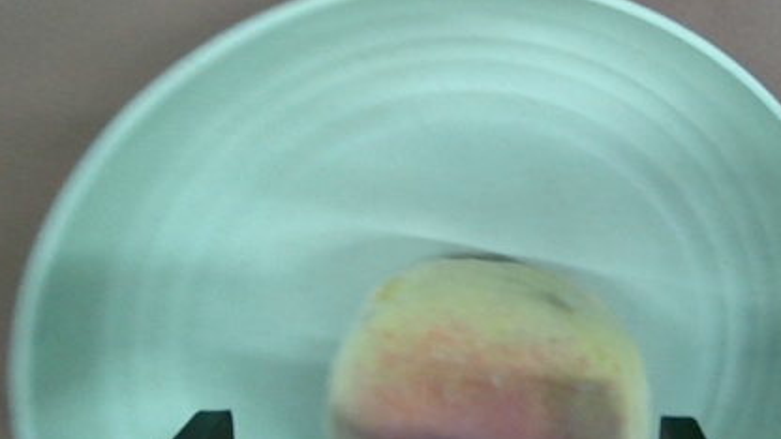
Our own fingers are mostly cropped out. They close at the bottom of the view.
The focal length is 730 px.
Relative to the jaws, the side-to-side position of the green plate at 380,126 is 2.1 centimeters left.
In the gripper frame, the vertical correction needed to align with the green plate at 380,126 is 6.7 centimeters up.
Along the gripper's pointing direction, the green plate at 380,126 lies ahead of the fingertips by 4.0 centimeters.
